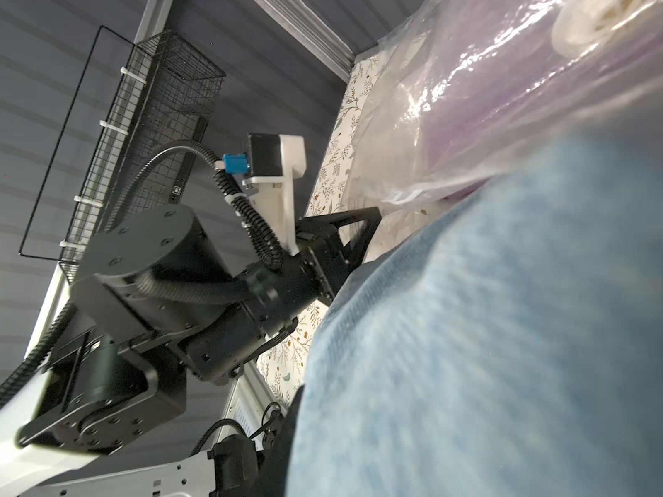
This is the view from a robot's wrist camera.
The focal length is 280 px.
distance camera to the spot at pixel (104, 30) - 469 millimetres
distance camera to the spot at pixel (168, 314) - 160 millimetres
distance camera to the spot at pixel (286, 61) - 618 millimetres
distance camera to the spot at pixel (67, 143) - 473 millimetres
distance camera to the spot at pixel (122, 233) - 173 millimetres
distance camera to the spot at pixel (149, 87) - 509 millimetres
